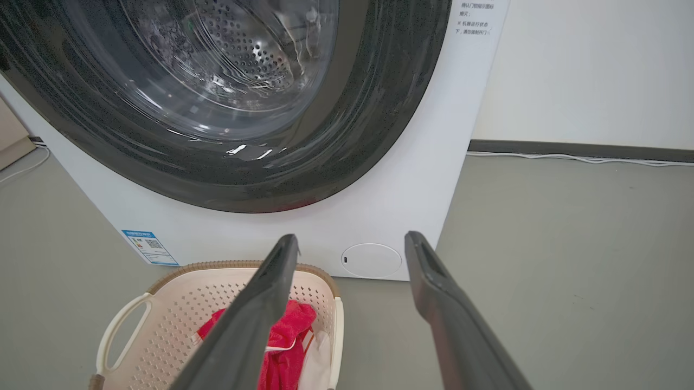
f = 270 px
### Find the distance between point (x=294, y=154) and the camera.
Close to 33.1cm.

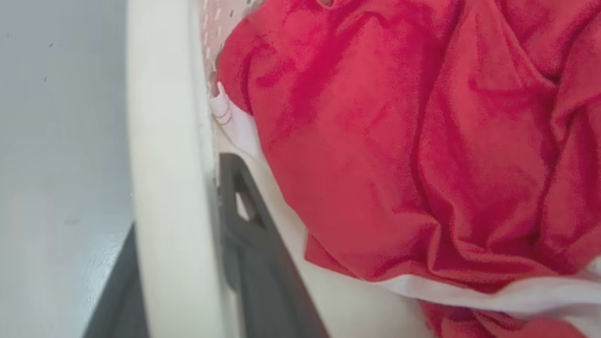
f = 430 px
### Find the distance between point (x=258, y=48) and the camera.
Close to 20.0cm.

